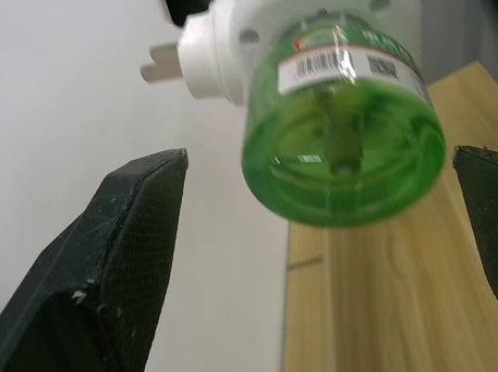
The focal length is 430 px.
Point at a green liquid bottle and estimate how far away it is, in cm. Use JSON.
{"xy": [343, 145], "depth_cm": 9.7}
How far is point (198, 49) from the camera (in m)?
0.129
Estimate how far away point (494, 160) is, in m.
0.087
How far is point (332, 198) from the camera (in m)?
0.105
